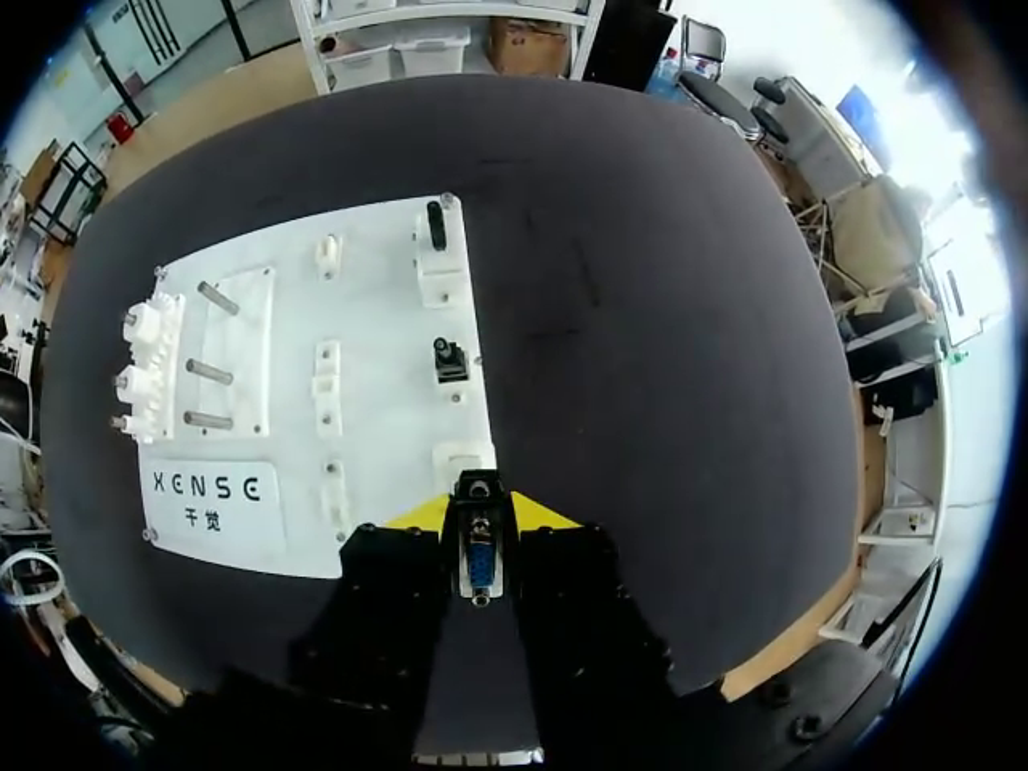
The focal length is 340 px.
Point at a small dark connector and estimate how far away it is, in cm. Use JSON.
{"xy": [477, 554], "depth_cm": 9.9}
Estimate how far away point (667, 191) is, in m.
0.263
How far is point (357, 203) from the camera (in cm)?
22.8
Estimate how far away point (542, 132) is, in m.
0.264
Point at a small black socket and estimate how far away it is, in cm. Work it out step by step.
Pixel: (447, 358)
Opposite edges: (448, 341), (453, 381)
Apparent span = √((453 - 448)² + (381 - 341)²) = 40 px
True span ≈ 2.1 cm
Depth = focal length · true span / apparent span = 340 · 2.1 / 40 = 17.9 cm
